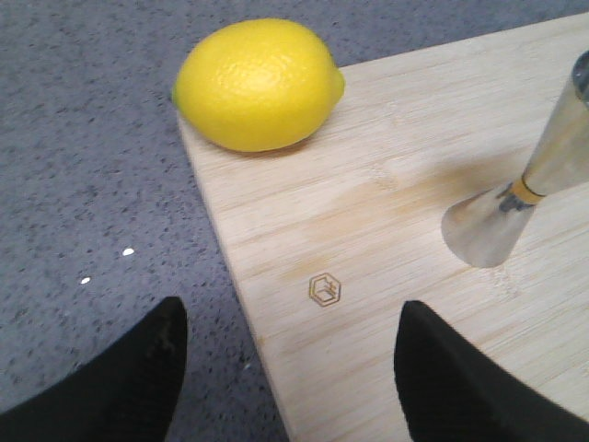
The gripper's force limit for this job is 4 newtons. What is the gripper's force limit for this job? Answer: The gripper's force limit is 4 newtons.
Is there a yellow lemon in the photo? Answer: Yes, there is.
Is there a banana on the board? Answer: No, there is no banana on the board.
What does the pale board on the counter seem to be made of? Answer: It seems to be made of light wood or bamboo.
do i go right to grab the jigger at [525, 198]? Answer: Yes.
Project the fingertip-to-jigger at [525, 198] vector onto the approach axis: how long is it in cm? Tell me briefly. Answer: Close to 10.2 cm.
